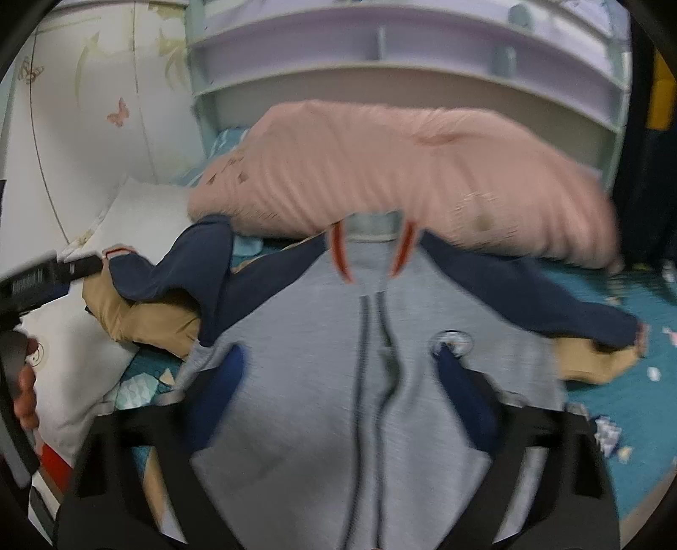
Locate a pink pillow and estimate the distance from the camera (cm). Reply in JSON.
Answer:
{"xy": [381, 169], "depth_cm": 40.9}

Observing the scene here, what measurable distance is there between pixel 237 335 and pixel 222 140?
927 millimetres

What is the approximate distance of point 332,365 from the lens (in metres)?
0.287

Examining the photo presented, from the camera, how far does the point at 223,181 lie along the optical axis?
44.7 cm

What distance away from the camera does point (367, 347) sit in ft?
0.994

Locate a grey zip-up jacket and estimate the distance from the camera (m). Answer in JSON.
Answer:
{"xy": [296, 322], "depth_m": 0.336}

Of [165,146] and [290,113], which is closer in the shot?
[290,113]

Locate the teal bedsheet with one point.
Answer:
(614, 402)

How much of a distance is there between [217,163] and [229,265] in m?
0.300

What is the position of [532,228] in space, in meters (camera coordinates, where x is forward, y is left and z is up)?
(0.356, -0.345, 0.083)

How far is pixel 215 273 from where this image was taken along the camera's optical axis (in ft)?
0.917

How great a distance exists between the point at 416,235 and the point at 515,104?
79.8 cm

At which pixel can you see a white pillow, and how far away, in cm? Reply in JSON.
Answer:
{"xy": [140, 212], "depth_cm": 47.2}

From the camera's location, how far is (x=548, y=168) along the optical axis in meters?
0.341

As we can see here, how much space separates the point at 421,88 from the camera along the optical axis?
0.677 metres

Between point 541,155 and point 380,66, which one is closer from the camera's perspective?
point 541,155

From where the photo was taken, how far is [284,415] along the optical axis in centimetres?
24.0

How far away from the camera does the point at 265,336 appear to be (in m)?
0.317

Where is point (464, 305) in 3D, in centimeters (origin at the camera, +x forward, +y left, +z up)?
(33.0, -17.8, -4.2)

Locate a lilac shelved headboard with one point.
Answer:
[381, 42]

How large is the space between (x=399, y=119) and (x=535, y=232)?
0.404 m

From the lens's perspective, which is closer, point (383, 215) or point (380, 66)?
point (383, 215)
